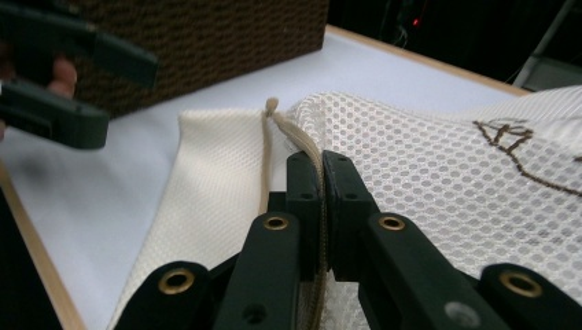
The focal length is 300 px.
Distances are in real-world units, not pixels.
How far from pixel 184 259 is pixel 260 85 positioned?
0.244 m

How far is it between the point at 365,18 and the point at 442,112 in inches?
54.80

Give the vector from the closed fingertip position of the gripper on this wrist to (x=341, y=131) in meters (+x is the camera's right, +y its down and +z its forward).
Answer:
(0.028, -0.031, 0.104)

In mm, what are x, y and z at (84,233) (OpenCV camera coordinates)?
(-140, 46, 201)

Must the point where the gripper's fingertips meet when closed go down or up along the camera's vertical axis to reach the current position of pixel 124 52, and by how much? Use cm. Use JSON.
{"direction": "up", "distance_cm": 8.0}

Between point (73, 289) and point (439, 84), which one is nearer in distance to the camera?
point (73, 289)

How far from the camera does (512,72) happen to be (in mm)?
1349

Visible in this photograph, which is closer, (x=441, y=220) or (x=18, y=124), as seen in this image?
(x=18, y=124)

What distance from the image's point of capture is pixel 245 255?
61mm

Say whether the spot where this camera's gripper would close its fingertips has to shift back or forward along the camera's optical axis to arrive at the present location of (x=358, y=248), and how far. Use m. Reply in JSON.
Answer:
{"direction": "back", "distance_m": 0.035}

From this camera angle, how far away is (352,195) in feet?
0.262

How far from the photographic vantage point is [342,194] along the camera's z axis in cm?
7.9

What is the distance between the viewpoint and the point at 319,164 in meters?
0.106

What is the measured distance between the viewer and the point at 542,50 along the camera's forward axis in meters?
1.243

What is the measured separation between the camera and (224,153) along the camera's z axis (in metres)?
0.253

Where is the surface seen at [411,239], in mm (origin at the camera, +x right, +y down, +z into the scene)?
(26, 16, 65)

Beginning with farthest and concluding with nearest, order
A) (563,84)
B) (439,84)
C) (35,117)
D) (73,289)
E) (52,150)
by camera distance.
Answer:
(563,84) → (439,84) → (52,150) → (73,289) → (35,117)

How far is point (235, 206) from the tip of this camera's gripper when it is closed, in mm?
116

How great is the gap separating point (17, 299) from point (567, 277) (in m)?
0.316

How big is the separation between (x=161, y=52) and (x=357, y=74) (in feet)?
0.815

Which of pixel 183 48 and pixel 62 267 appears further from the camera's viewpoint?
pixel 183 48

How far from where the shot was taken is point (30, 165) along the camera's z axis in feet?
0.801

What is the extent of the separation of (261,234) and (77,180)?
23.3cm

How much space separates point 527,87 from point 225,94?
1525 millimetres

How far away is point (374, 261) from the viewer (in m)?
0.066

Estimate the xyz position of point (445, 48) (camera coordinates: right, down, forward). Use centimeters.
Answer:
(78.7, -58.8, 150.6)

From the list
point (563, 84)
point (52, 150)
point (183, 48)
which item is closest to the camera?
point (52, 150)
